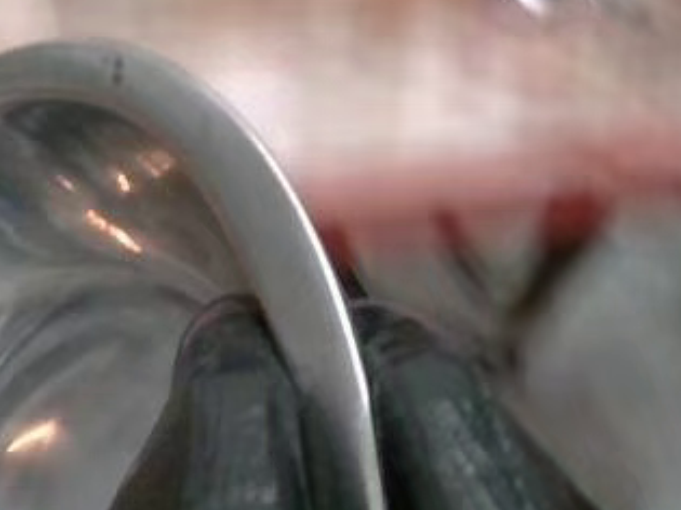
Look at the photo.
Prompt: Along the viewing direction, how far away is pixel (234, 139)? Round it.
Response: About 0.09 metres

Prompt: Pixel (236, 307) or pixel (349, 119), farther from camera?
Response: Pixel (349, 119)

Prompt: Depth estimate for pixel (22, 502), please. Round it.
Response: About 0.15 metres

Prompt: How far away does pixel (403, 124) sit from the point where this was shot? Round it.
Response: About 0.28 metres

Prompt: How far does the camera sit from pixel (135, 193)? Round it.
Response: About 0.13 metres

Prompt: How far apart are pixel (135, 193) and pixel (249, 171) in real space, point to point? Round it.
Response: About 0.04 metres

Prompt: How far does pixel (249, 171) lie from the point of view of this shot? Round it.
Response: About 0.09 metres

Prompt: Can you estimate how far pixel (234, 139) is from pixel (349, 119)? Round it.
Response: About 0.19 metres

